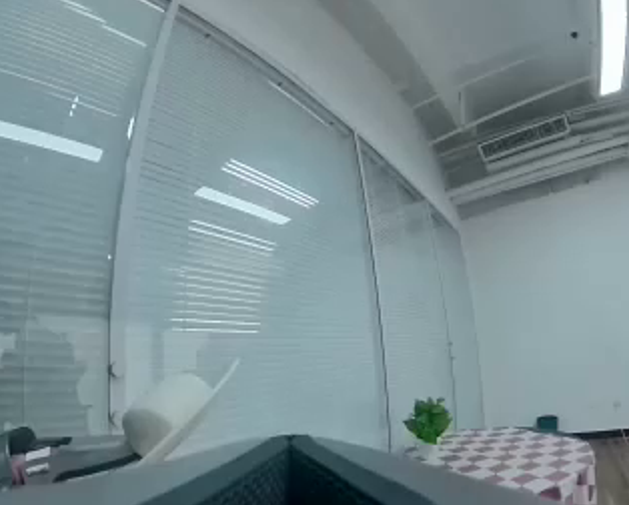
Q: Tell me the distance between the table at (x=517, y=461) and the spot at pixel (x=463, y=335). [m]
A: 1.56 metres
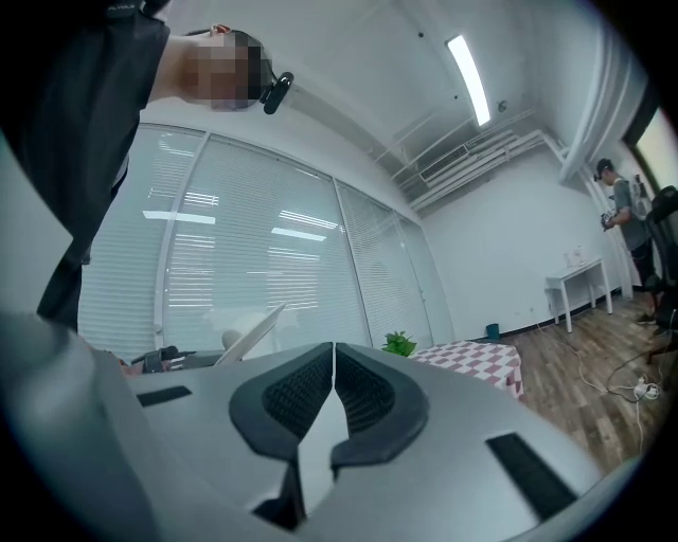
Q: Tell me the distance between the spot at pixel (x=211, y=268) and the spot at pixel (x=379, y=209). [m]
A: 1.68 metres
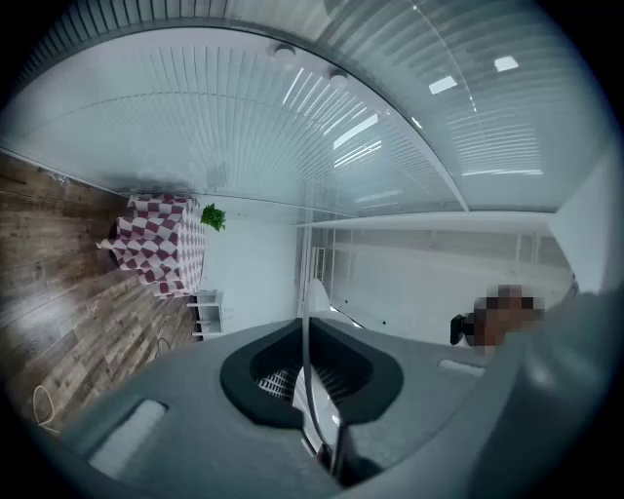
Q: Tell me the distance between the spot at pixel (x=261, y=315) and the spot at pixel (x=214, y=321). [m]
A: 1.17 metres
